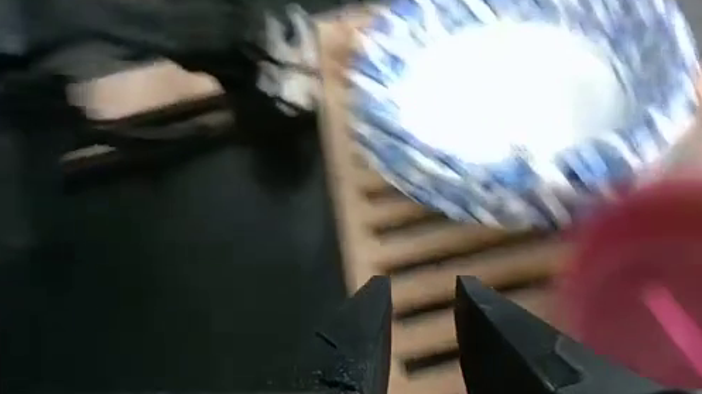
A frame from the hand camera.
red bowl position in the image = column 695, row 288
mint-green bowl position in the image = not in this picture
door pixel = not in view
